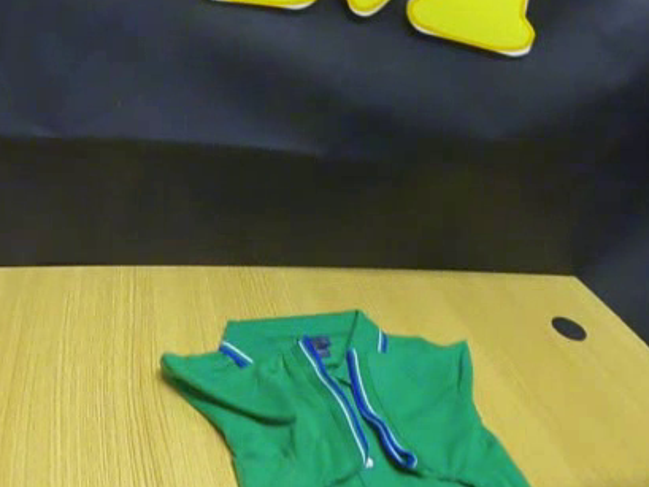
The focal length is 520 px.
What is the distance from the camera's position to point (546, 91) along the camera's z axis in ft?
1.771

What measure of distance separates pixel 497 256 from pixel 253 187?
0.347 meters

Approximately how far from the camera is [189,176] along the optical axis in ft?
1.623

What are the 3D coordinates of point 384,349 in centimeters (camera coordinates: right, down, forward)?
(6.2, 12.3, 50.8)

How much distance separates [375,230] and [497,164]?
173 millimetres

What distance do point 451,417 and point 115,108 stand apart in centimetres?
46.1

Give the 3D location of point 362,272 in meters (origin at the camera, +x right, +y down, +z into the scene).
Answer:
(0.049, 0.041, 0.649)

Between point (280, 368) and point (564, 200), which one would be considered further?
point (564, 200)

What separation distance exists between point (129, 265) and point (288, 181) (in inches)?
7.77

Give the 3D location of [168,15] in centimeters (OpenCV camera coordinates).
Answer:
(-14.0, -24.9, 41.4)

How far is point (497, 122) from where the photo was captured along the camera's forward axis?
0.549m

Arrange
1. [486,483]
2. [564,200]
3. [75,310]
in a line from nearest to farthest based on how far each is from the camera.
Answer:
1. [486,483]
2. [75,310]
3. [564,200]

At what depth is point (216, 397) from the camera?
399mm

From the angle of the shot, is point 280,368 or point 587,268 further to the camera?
point 587,268

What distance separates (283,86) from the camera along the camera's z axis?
0.475 metres

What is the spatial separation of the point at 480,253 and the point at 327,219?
0.741 ft

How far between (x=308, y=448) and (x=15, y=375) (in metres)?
0.284

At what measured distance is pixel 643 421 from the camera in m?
0.499

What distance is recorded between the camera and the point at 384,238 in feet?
2.000

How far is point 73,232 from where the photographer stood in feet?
1.588

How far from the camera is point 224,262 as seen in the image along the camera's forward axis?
1.871ft

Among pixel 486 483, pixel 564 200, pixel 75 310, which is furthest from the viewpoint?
pixel 564 200
